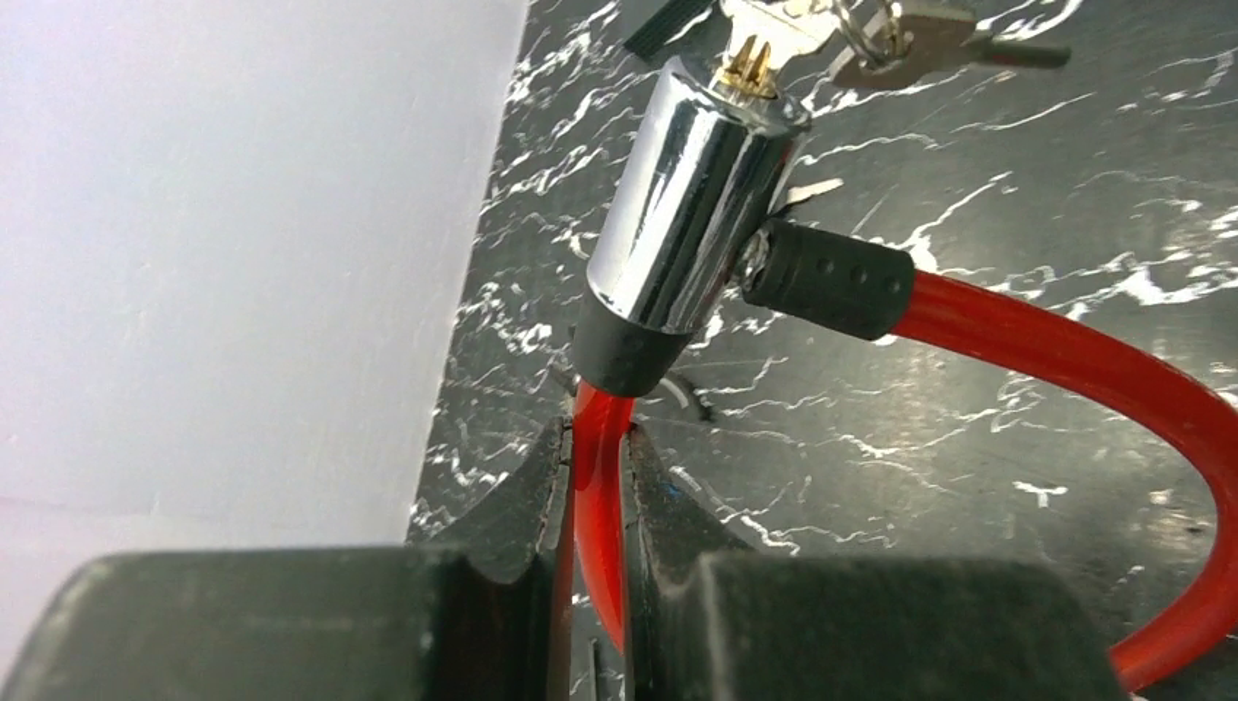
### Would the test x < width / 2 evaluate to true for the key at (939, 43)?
No

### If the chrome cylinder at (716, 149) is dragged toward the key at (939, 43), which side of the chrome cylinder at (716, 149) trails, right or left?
Left

